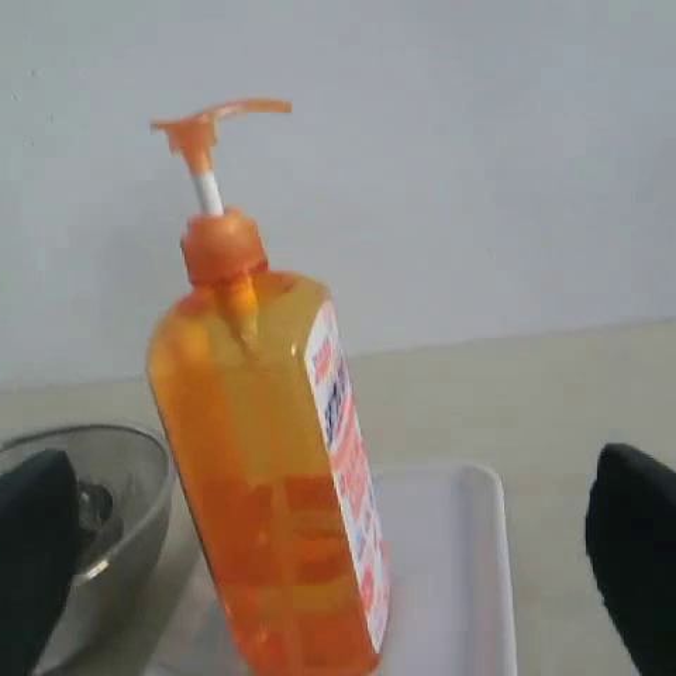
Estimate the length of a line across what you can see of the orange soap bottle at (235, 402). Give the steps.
True size: about 9.9 cm
Edge pixels: (161, 419), (349, 378)
Apparent size = sqrt((349 - 161)^2 + (419 - 378)^2) = 192 px
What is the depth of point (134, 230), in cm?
71.3
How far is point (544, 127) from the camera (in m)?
0.607
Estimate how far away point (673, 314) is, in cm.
66.1
